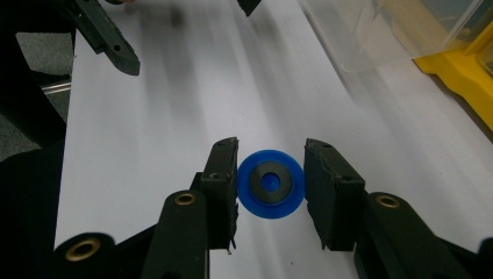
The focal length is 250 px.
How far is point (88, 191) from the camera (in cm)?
16.5
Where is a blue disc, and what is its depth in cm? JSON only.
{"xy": [271, 177], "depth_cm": 8.7}
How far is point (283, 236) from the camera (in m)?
0.14
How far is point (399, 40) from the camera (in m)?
0.15
